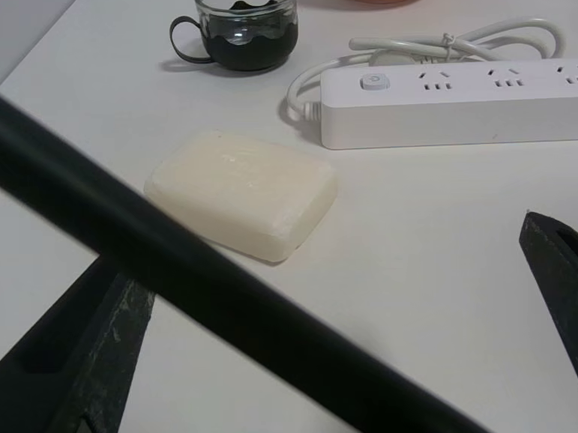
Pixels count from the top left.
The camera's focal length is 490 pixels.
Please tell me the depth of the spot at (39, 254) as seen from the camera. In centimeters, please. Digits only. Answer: 25.9
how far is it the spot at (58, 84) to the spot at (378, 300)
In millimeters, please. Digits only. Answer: 331
